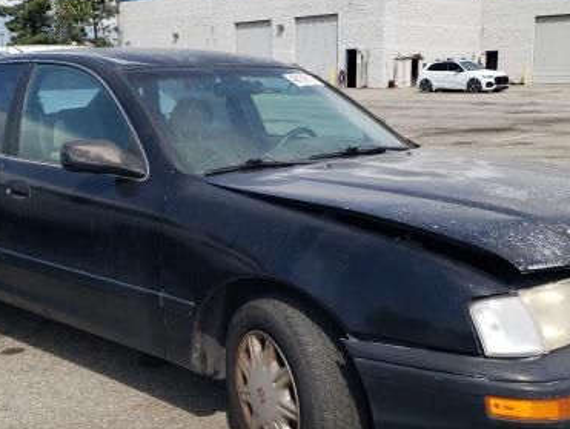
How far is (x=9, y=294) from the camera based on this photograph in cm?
412

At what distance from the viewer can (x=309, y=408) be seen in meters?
2.70

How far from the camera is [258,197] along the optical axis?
9.86 ft

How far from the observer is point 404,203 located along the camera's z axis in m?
2.80

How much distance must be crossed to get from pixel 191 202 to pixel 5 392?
1487 millimetres

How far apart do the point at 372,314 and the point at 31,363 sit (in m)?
2.34

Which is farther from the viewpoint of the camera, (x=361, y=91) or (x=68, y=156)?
(x=361, y=91)

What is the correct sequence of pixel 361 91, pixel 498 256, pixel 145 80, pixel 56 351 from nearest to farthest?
pixel 498 256 → pixel 145 80 → pixel 56 351 → pixel 361 91

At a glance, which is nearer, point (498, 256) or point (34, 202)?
point (498, 256)

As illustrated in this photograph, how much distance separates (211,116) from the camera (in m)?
3.68

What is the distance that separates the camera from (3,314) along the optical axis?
5.02 metres

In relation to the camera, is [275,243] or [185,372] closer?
[275,243]

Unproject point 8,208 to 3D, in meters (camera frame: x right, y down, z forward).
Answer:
(-1.37, -0.03, 4.00)

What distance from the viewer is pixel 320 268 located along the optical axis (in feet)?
8.84

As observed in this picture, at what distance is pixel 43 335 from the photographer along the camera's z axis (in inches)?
182

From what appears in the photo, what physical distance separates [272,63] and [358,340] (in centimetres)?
220

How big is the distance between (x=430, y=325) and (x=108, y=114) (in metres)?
1.88

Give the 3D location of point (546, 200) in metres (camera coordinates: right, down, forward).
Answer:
(0.94, -0.05, 2.94)

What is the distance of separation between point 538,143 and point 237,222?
13.0m

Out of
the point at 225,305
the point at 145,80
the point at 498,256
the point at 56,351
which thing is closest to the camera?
the point at 498,256

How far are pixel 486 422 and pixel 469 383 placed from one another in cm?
13

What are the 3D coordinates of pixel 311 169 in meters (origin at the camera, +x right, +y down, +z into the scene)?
(0.11, -0.19, 3.43)

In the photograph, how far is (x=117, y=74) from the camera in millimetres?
3686
